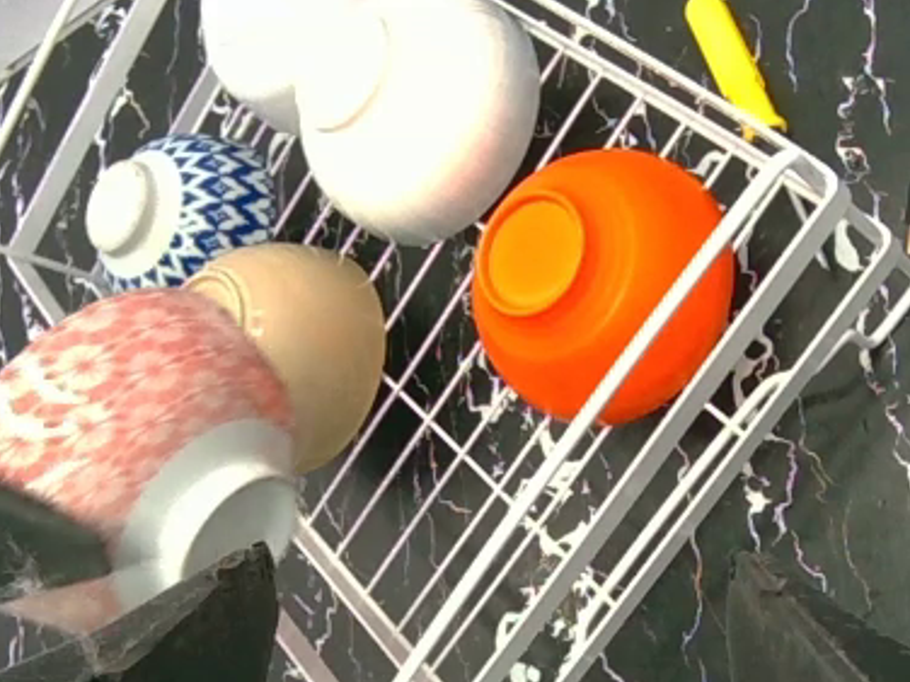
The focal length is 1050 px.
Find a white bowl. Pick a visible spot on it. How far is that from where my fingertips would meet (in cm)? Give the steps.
Where the fingertips would meet: at (493, 577), depth: about 14.9 cm
White bowl: at (422, 81), depth: about 43.5 cm
Forward = object depth - fingertip depth = 43.5 - 14.9 = 28.6 cm
Right of the fingertips: about -4.5 cm
Down from the fingertips: about -17.2 cm
Total distance = sqrt(forward^2 + right^2 + down^2) = sqrt(28.6^2 + (-4.5)^2 + (-17.2)^2) = 33.7 cm
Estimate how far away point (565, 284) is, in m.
0.375
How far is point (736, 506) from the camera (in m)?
0.437
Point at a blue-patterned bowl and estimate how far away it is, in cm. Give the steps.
Pixel: (180, 206)
Edges: (97, 248), (263, 163)
Span in pixels = sqrt((263 - 97)^2 + (248 - 163)^2) = 186 px
Real span: about 9.7 cm
Distance = focal length * real span / span in pixels = 1050 * 9.7 / 186 = 54.8 cm
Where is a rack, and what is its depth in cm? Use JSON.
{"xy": [429, 501], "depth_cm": 52.5}
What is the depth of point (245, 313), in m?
0.467
